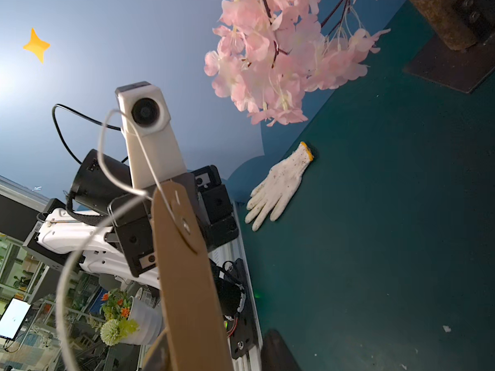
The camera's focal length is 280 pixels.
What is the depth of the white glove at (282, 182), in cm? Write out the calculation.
Physical span: about 22.1 cm
Edges: (250, 221), (309, 151)
Apparent span = sqrt((309 - 250)^2 + (221 - 151)^2) = 92 px
Depth = focal length * physical span / apparent span = 280 * 22.1 / 92 = 67.3 cm
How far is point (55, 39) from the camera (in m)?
0.627
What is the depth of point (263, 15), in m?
0.246
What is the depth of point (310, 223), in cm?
53.5
